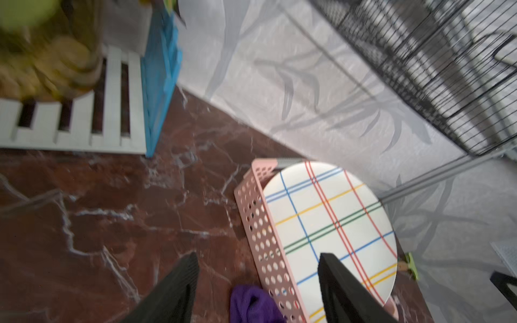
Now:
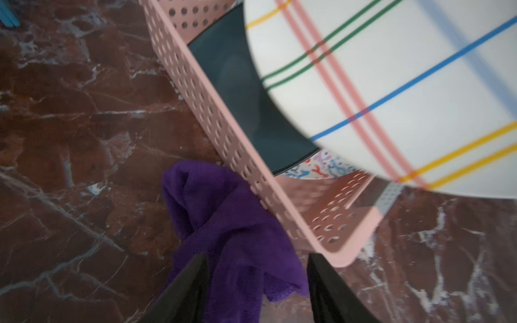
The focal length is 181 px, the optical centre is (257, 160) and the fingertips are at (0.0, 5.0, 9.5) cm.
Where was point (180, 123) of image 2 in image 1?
[228, 247]
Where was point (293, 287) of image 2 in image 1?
out of view
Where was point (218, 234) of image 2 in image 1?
out of view
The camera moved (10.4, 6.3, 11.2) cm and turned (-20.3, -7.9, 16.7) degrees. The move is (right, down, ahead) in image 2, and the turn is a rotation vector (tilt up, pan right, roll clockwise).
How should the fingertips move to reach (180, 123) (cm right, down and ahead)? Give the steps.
In image 1: (228, 247)
Lens distortion: small
Without the rotation = (228, 247) rotated by (20.3, 7.9, -16.7) degrees = (269, 178)
Shift in x = 269 - 180 = 89 px
Pixels from centre = 269 - 257 = 12 px
Depth = (focal length × move right - pixels from centre × move ahead) / shift = (181 × 10.4 - 12 × 11.2) / 89 = (1882.4 - 134.4) / 89 = 1748 / 89 = 19.6 cm
Right of the camera ≈ -8.3 cm
Down from the camera ≈ -3.8 cm
From the fingertips = (right, down, depth) - fingertips = (-8.3, -3.8, 19.6) - (0.0, 5.0, 9.5) = (-8.3, -8.8, 10.1) cm
Would closing now pinch that exact spot? no
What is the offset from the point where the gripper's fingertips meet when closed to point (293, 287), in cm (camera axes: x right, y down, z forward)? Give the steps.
In image 1: out of view, so can't triangulate
Depth ≈ 15.5 cm
Right of the camera ≈ 3.1 cm
Down from the camera ≈ 10.2 cm
From the fingertips = (right, down, depth) - fingertips = (3.1, 10.2, 15.5) - (0.0, 5.0, 9.5) = (3.1, 5.2, 6.0) cm
Would closing now pinch that exact spot? no
